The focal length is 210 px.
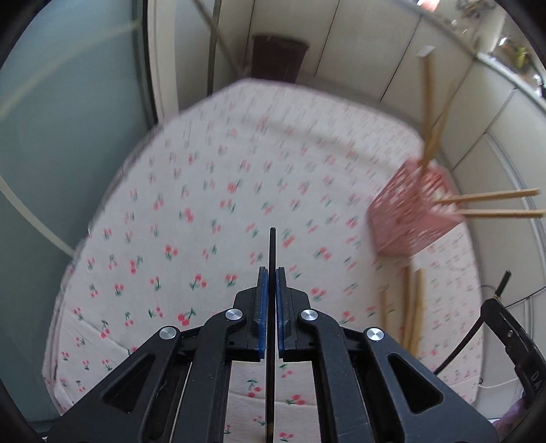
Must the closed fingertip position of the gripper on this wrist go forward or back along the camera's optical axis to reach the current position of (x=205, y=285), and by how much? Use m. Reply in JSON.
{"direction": "forward", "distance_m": 0.055}

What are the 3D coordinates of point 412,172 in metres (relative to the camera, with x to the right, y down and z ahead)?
(0.141, -0.051, 0.175)

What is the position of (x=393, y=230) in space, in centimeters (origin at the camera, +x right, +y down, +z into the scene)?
(13.2, 0.8, 20.3)

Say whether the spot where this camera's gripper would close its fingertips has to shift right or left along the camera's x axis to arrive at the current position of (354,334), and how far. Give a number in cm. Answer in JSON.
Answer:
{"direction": "right", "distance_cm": 3.2}

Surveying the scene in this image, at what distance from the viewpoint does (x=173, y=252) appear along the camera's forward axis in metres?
0.20

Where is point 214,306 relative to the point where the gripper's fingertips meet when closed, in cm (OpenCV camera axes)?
(-5.3, 4.2, 4.7)

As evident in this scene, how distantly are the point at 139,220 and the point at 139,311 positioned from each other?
10.1 cm

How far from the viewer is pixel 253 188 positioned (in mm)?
251

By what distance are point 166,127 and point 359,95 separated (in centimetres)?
111.3

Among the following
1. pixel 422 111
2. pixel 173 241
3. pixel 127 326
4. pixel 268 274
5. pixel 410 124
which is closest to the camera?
pixel 268 274

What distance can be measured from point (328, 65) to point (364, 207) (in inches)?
40.07

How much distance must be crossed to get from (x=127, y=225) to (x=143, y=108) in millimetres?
219

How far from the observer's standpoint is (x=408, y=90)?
2.701ft

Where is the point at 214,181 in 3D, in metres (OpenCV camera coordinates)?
(-0.071, -0.051, 0.248)

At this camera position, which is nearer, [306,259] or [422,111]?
[306,259]

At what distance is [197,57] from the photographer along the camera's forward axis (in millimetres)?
486

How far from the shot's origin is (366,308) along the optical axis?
0.20 meters

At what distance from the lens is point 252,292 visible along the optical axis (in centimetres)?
9.6

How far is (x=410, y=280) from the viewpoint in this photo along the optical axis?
0.22 m

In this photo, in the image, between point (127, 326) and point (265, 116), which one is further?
point (265, 116)

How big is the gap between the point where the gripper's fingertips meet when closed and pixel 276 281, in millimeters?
23

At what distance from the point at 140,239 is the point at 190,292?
0.08m

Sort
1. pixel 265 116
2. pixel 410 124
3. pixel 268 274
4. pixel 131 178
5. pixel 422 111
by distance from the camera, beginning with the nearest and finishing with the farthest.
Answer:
1. pixel 268 274
2. pixel 131 178
3. pixel 265 116
4. pixel 422 111
5. pixel 410 124

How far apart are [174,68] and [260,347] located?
42.7cm

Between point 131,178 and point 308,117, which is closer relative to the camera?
point 131,178

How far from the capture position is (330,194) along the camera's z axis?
270 mm

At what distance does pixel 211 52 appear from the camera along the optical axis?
0.43 m
